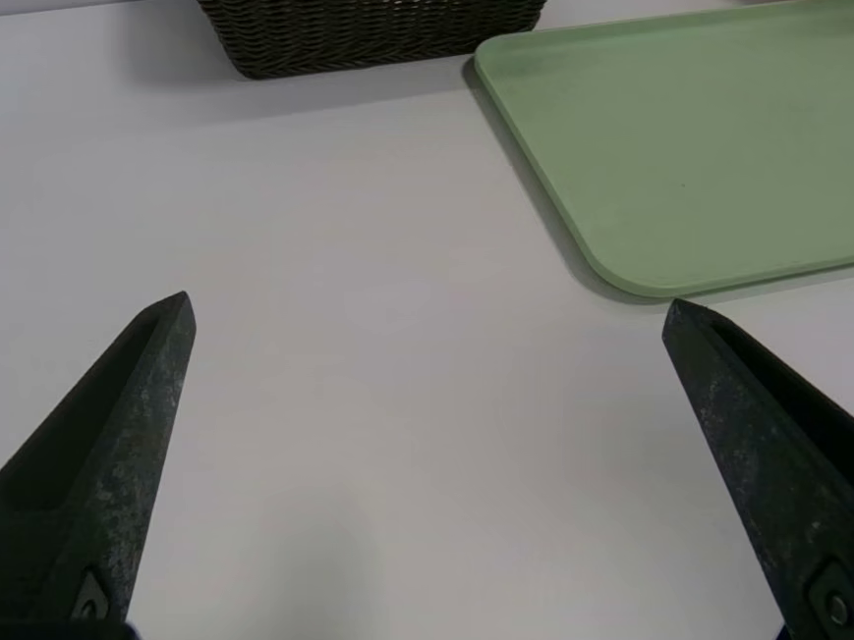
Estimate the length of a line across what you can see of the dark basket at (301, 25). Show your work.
Actual size: about 23.5 cm
Edges: (214, 27), (531, 27)
Size in pixels = 531 - 214 = 317 px
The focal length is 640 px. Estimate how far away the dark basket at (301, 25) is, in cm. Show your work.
Distance from the camera = focal length * actual size / size in pixels = 640 * 23.5 / 317 = 47.4 cm
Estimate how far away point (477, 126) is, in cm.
42.6
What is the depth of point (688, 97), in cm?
43.6
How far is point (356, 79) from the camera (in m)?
0.468
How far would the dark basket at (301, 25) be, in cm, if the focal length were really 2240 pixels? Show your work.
Distance from the camera = focal length * actual size / size in pixels = 2240 * 23.5 / 317 = 166.1 cm
